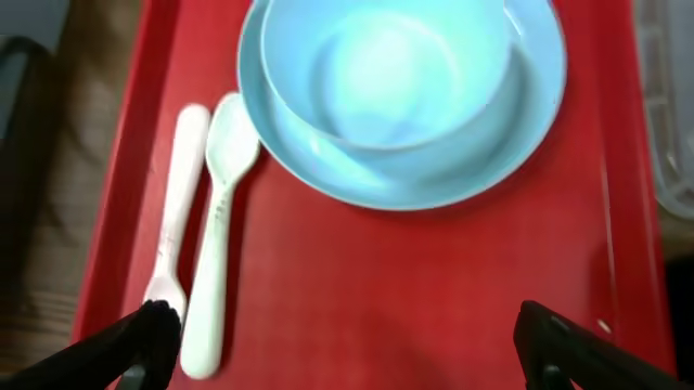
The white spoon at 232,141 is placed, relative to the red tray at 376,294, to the left in this shot.
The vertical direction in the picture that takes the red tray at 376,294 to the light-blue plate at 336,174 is up.
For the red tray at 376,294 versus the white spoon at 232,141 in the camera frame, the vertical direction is down.
